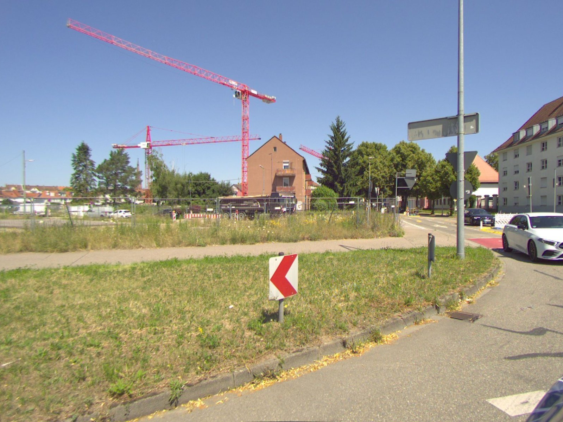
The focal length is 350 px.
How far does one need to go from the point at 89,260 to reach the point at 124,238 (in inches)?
105

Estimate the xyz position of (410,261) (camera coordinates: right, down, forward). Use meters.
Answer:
(3.19, 1.19, 8.60)

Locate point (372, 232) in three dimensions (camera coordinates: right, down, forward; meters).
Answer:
(4.43, 1.03, 16.82)

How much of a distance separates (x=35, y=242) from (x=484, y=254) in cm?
1496

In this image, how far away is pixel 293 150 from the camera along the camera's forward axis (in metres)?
58.0

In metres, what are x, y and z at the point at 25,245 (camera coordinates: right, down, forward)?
(-8.97, 1.18, 12.47)

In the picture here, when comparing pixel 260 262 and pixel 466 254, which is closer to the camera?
pixel 260 262

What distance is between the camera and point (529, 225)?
10804 mm

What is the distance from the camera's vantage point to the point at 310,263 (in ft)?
28.7

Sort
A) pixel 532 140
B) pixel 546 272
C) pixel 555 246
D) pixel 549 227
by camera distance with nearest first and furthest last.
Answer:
1. pixel 546 272
2. pixel 555 246
3. pixel 549 227
4. pixel 532 140

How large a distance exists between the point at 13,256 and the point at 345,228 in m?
12.8

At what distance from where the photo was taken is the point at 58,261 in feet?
35.1

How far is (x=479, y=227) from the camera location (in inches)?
964

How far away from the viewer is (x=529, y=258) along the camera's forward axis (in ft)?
34.3

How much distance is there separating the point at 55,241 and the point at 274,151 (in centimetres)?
4748

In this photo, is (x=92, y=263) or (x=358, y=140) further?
(x=358, y=140)

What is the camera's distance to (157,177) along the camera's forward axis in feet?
235

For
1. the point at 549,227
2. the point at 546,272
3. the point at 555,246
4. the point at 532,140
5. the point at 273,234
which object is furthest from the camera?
the point at 532,140

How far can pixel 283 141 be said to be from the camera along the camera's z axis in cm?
5818

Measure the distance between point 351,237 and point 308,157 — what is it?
42600mm

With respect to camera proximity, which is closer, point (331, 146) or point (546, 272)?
point (546, 272)

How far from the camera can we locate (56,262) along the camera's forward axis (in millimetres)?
10492

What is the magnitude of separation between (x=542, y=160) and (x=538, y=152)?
1.42 meters
